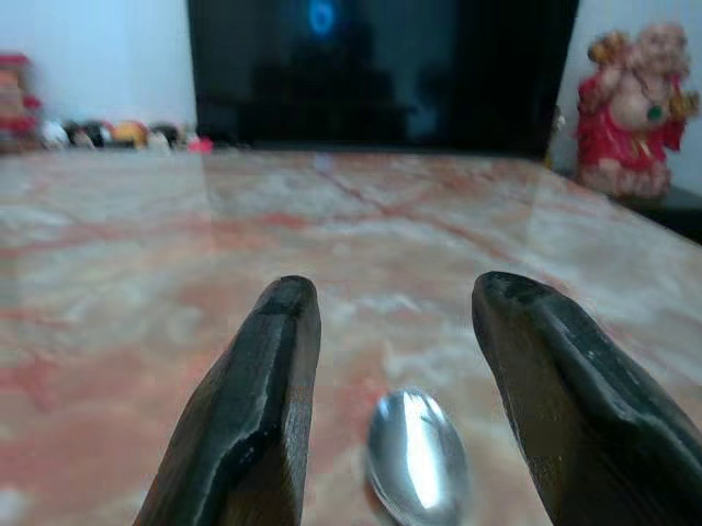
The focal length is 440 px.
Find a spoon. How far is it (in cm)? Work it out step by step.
Location: (418, 468)
Edges: (368, 456), (465, 456)
Apparent span = 465 − 368 = 97 px
Actual span ≈ 4.3 cm
Distance from the camera = focal length × actual span ÷ apparent span = 440 × 4.3 ÷ 97 = 19.5 cm
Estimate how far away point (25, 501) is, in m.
0.175
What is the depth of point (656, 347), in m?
0.287
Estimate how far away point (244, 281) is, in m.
0.345
